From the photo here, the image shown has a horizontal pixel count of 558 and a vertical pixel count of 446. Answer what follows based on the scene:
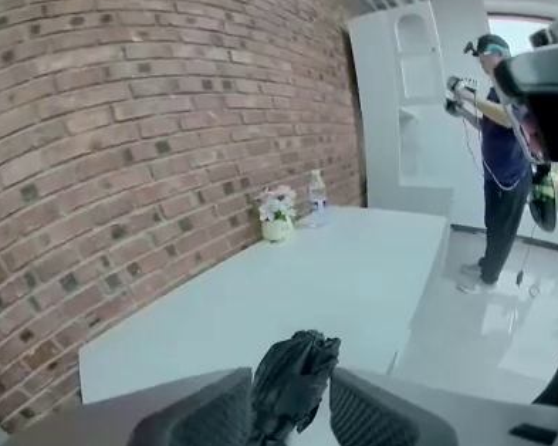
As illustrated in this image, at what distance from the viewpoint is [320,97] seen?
3.680ft

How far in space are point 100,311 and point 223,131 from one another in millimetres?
661

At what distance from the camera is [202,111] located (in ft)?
2.13

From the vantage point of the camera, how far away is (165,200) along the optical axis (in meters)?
0.59

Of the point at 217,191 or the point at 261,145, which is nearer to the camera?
the point at 217,191

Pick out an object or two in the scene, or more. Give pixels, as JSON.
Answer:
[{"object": "brick wall", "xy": [94, 124]}]

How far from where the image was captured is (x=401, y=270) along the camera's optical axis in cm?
49.0

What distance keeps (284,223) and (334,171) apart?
0.66m

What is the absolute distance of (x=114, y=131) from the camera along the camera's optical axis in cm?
47.2

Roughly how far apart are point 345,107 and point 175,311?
1490 millimetres

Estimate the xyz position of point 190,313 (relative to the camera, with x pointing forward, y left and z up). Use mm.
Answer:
(483, 225, -219)

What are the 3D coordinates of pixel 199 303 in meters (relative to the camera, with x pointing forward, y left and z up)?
(0.518, 0.213, -0.205)

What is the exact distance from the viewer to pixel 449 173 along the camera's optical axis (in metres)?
1.97

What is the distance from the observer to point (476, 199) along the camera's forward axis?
1871mm

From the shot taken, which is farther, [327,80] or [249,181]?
[327,80]

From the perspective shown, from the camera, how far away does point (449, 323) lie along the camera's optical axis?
1019 mm

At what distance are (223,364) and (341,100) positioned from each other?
1.51 metres

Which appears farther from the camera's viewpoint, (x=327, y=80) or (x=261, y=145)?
(x=327, y=80)
